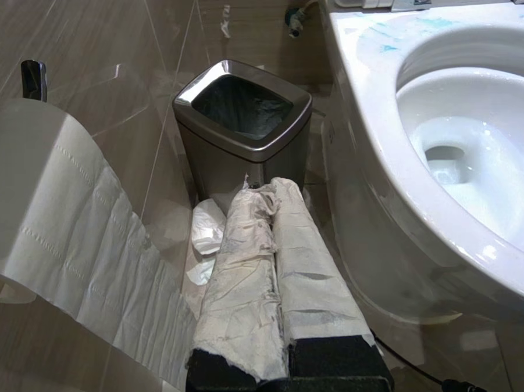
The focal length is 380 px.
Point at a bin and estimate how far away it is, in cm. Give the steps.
Pixel: (242, 111)
Edge pixels: (185, 148), (310, 111)
Size in pixels = √((310 - 185)² + (148 - 111)²) = 130 px
Physical size ≈ 23.9 cm
Distance from the camera = focal length × physical size / size in pixels = 380 × 23.9 / 130 = 69.9 cm
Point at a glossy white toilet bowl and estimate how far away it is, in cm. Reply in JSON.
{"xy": [462, 138], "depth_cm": 61.4}
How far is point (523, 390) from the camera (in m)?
0.630
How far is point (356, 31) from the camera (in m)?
0.538
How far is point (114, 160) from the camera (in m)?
0.480
